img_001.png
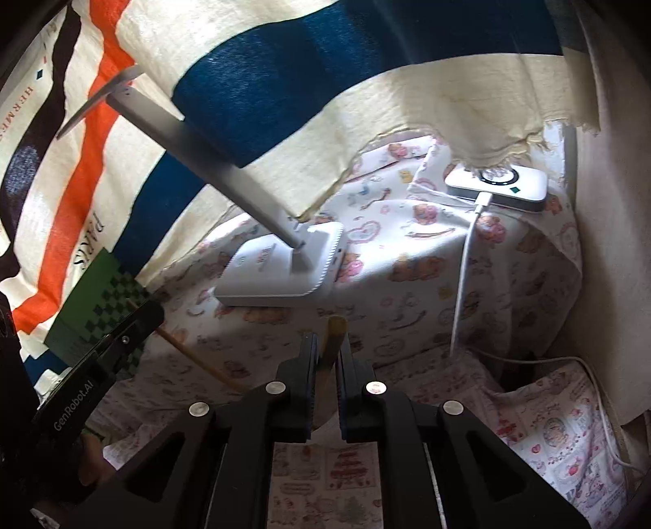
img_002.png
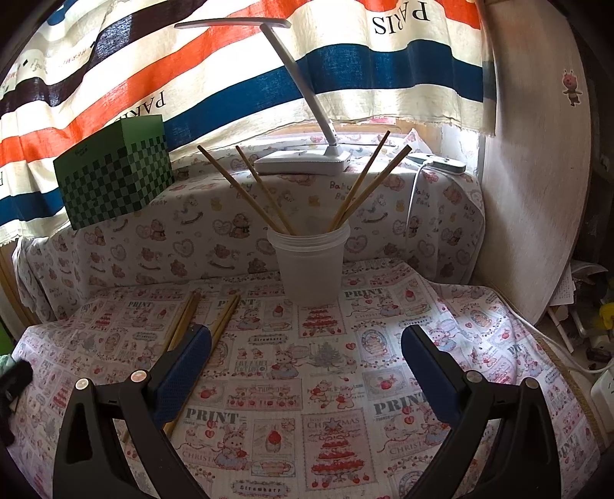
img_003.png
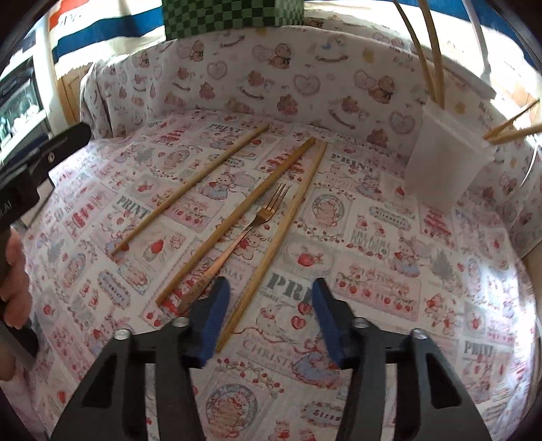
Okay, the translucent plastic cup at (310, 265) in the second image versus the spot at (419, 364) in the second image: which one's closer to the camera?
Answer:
spot at (419, 364) in the second image
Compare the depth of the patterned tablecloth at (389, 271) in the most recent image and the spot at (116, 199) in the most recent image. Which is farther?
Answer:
spot at (116, 199) in the most recent image
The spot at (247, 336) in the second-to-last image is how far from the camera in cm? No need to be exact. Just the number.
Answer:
26
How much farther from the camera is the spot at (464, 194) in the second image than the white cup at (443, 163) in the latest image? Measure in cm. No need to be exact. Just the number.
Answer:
16
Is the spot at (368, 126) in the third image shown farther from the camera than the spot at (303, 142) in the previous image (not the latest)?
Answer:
no
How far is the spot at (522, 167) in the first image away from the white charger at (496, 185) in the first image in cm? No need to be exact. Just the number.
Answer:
5
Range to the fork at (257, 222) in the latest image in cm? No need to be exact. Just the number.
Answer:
16
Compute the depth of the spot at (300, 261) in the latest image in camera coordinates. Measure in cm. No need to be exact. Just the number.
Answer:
14
